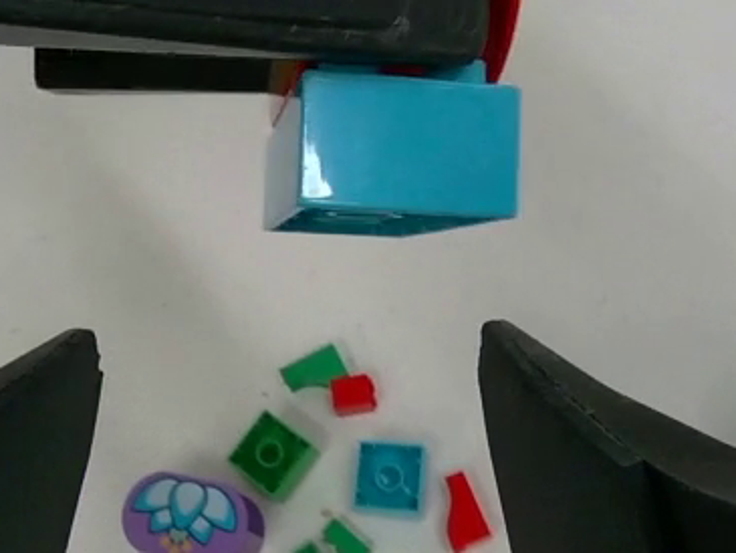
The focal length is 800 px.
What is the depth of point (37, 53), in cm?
17.4
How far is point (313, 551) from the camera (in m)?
0.38
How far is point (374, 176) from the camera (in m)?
0.11
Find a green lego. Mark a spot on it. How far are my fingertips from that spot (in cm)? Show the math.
Where the fingertips would meet: pixel (288, 343), depth ≈ 14.9 cm
Green lego: pixel (275, 457), depth ≈ 39.5 cm
Forward = object depth - fingertip depth = 39.5 - 14.9 = 24.6 cm
Right of the fingertips ≈ -1.5 cm
Down from the fingertips ≈ 8.8 cm
Total distance = sqrt(forward^2 + right^2 + down^2) = sqrt(24.6^2 + (-1.5)^2 + 8.8^2) = 26.2 cm
